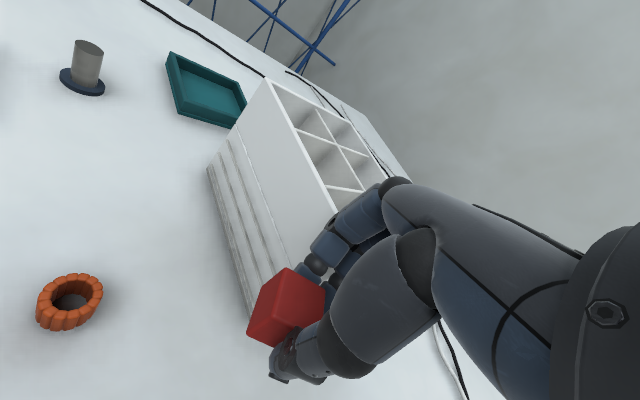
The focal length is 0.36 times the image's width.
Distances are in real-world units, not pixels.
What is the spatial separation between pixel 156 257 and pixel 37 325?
86 millimetres

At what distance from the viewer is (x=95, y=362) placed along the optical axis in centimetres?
17.6

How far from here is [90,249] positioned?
212mm

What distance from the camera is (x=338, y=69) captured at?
1.76 m

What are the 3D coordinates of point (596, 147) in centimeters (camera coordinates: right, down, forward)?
(104.3, -19.8, 93.2)

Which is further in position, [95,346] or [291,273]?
[95,346]

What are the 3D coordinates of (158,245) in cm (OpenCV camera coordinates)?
(-16.3, 4.6, 25.0)

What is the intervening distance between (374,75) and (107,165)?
1615mm

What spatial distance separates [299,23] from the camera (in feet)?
6.13

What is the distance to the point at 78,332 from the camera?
179 millimetres

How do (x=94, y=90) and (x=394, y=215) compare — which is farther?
(x=94, y=90)

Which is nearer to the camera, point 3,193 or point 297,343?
point 297,343

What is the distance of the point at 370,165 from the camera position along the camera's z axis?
36.5 cm

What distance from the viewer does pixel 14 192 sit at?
20.1 cm

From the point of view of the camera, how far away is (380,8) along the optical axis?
1.57 m

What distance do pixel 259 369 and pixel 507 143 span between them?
1.32 metres

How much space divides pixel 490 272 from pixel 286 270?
0.10 meters

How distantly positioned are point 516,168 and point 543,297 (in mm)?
1337

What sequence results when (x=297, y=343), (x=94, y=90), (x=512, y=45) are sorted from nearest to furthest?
1. (x=297, y=343)
2. (x=94, y=90)
3. (x=512, y=45)

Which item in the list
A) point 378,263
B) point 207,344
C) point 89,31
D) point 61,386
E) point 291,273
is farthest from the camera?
point 89,31

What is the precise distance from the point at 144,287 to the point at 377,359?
230 millimetres

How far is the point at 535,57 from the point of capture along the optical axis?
1062 millimetres

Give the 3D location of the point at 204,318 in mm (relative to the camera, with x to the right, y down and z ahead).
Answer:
(-111, 114, 238)
